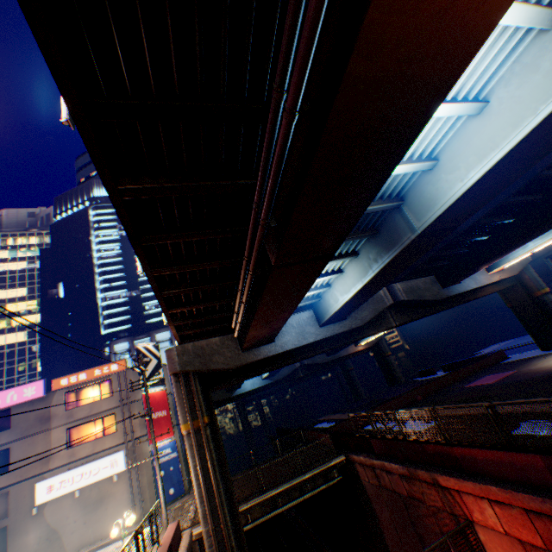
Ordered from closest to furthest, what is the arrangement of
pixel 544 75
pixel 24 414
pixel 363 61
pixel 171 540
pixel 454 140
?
pixel 363 61 → pixel 544 75 → pixel 454 140 → pixel 171 540 → pixel 24 414

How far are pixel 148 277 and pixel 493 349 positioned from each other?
5108cm

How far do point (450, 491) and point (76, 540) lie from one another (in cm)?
2596

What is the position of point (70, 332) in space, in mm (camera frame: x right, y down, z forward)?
(-38593, 10599, 51781)

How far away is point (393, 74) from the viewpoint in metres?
3.74

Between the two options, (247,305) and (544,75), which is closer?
(544,75)

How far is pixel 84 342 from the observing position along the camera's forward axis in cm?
5144

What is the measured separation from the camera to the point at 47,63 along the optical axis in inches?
141

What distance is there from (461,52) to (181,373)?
1684cm

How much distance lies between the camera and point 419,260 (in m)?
19.2

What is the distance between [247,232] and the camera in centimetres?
812

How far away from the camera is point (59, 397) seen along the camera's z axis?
23.9 m

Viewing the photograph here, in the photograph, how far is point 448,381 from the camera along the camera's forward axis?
2659 centimetres

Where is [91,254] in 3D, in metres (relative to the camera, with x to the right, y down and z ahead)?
(-39.80, -4.75, 59.66)

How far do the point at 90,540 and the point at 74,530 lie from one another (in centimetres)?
141

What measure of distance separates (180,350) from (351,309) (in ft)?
34.7

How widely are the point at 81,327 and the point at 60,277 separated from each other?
479 inches

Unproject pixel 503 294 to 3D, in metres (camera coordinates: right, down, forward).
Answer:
(22.59, 1.84, 27.44)

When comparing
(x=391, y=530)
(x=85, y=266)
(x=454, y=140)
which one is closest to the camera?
(x=454, y=140)

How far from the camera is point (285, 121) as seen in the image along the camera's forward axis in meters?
4.40

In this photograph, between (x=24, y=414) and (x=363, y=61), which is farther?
(x=24, y=414)

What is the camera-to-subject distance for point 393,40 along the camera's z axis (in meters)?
3.34
